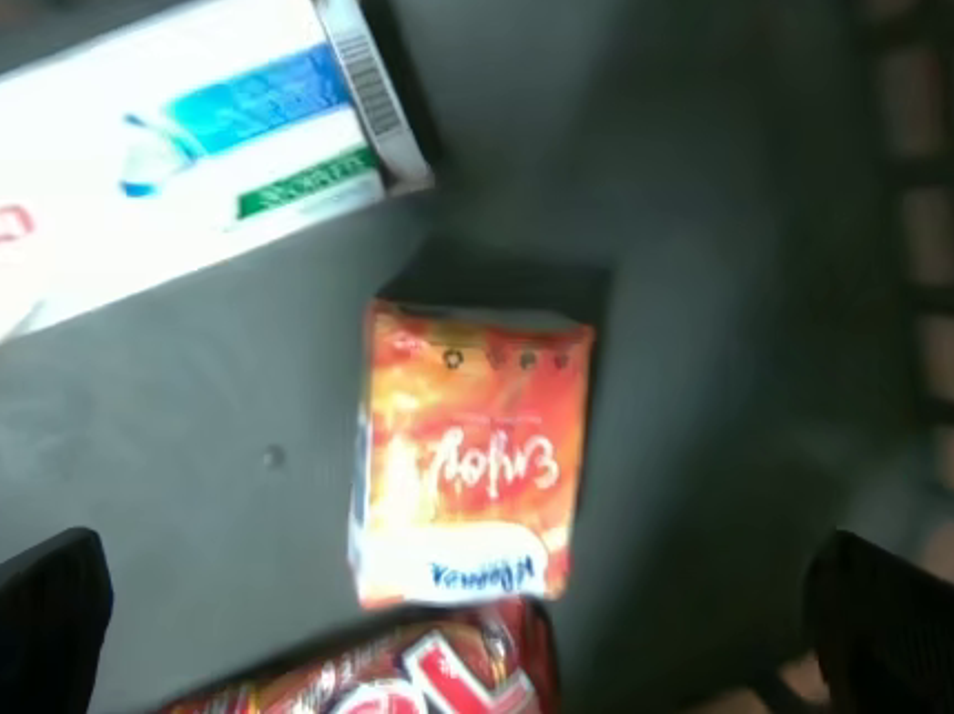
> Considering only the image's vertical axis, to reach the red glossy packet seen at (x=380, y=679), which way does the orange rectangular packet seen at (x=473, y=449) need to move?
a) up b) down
b
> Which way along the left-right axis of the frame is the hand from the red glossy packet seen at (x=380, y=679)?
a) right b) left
a
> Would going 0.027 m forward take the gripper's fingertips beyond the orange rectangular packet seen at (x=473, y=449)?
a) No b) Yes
a
